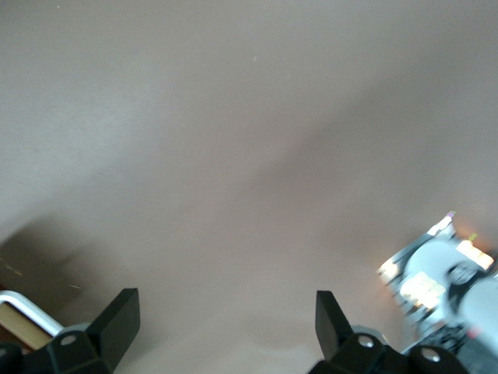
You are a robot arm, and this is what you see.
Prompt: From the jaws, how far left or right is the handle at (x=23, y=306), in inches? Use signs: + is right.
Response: -12.2

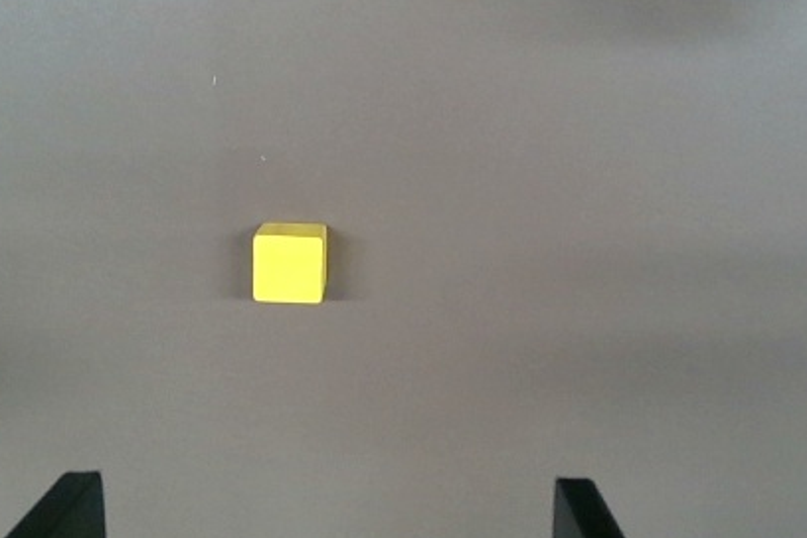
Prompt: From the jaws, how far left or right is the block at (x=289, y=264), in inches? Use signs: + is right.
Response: -2.1

